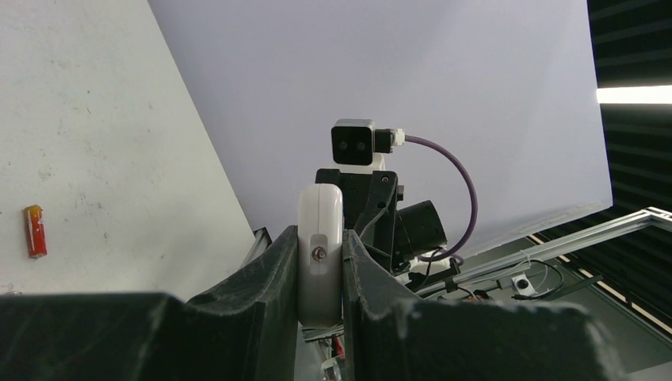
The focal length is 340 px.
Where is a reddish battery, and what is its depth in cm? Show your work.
Pixel: (33, 210)
Opposite edges: (32, 206), (38, 257)
Size in pixels = √((38 − 32)² + (257 − 206)²) = 51 px
True size ≈ 4.4 cm
Distance from the camera = focal length × true size / size in pixels = 340 × 4.4 / 51 = 29.3 cm
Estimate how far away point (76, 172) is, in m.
0.35
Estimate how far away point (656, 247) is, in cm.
256.6
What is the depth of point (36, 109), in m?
0.33
